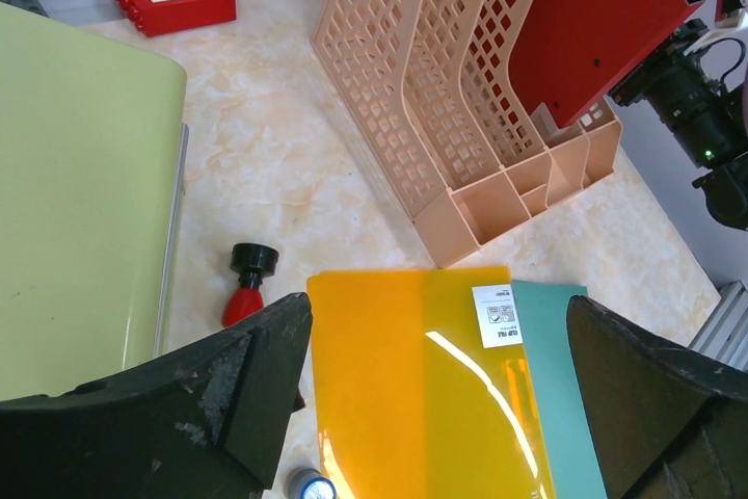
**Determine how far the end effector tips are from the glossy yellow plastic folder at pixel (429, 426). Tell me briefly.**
35.1cm, roughly.

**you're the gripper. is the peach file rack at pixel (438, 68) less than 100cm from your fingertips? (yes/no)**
Yes

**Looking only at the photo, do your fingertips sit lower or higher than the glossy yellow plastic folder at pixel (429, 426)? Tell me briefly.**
The fingertips are higher in the photo.

